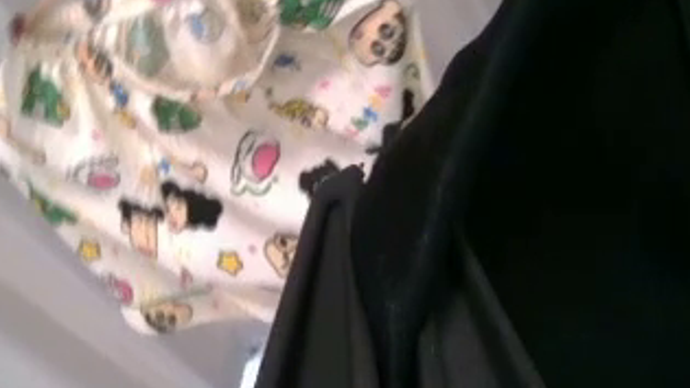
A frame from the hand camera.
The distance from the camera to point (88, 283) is 122.5 cm.
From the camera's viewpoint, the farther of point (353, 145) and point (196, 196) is point (196, 196).
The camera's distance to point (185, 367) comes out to 140.0 cm.
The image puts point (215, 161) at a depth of 57.7 cm.
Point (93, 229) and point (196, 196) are 14.0 cm apart.
